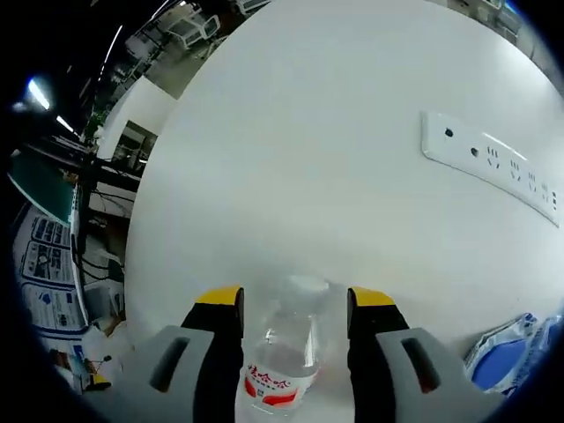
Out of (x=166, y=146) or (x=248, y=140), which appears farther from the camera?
(x=166, y=146)

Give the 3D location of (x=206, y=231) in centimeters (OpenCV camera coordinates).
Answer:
(-9.5, 2.9, 19.3)

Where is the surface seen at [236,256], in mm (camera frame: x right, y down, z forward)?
(-54, 50, 173)

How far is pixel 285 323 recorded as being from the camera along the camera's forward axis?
142mm

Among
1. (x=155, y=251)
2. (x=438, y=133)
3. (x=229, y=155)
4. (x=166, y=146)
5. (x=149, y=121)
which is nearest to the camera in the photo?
(x=438, y=133)

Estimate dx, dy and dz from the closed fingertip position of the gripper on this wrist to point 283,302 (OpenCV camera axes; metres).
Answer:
(-0.018, 0.030, 0.020)

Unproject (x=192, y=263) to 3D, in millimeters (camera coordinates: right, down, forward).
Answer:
(-118, 70, 192)

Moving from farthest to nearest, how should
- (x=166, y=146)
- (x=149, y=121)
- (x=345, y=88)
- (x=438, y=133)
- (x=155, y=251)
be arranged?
(x=149, y=121)
(x=166, y=146)
(x=155, y=251)
(x=345, y=88)
(x=438, y=133)

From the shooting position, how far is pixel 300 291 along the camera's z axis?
14.5cm

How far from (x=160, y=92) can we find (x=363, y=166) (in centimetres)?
181.6

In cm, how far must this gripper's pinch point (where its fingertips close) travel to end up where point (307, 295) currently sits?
2.5

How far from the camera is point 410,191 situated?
13.0cm

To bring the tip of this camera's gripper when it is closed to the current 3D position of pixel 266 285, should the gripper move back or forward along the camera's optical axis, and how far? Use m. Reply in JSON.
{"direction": "forward", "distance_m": 0.028}

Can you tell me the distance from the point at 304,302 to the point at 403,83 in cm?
24.7

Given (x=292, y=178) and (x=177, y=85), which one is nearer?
(x=292, y=178)

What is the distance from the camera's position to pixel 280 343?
13.9cm

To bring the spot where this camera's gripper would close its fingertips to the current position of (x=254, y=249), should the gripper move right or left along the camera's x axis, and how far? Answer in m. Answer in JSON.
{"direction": "left", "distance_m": 0.046}

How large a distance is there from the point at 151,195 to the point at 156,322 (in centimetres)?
22.6

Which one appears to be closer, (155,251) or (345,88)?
(345,88)

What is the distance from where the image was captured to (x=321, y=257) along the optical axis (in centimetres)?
14.5

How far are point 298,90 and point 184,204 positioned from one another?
0.662 feet

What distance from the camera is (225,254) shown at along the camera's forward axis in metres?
0.18

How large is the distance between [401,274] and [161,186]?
0.34 metres

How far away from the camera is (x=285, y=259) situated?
0.15 metres

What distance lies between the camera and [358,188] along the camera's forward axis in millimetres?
146

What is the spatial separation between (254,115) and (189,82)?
266.3 cm

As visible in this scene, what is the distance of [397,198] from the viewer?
0.436 feet
